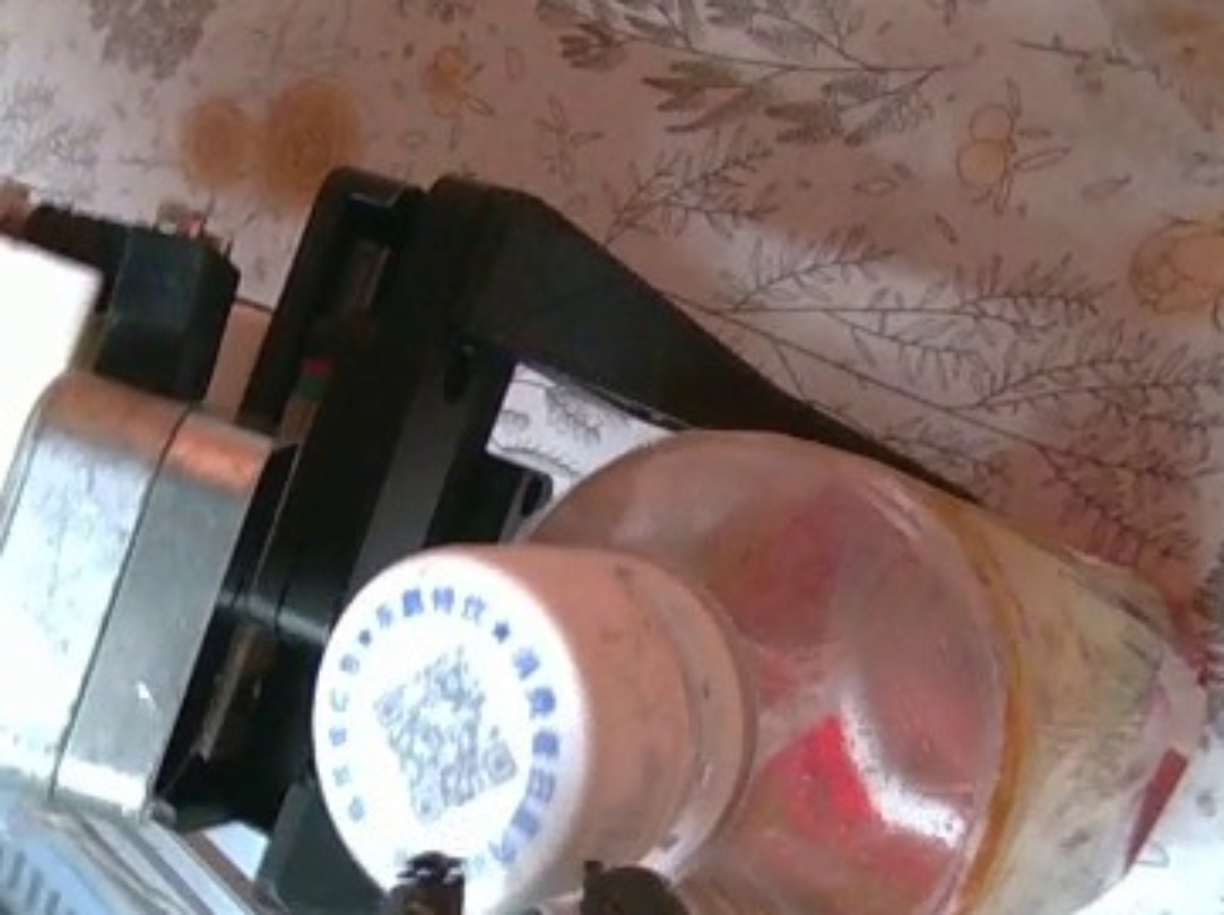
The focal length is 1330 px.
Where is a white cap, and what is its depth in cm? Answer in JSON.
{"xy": [530, 709], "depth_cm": 9.9}
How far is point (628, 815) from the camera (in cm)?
10.3
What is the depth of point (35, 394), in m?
0.134
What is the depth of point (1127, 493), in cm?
24.7
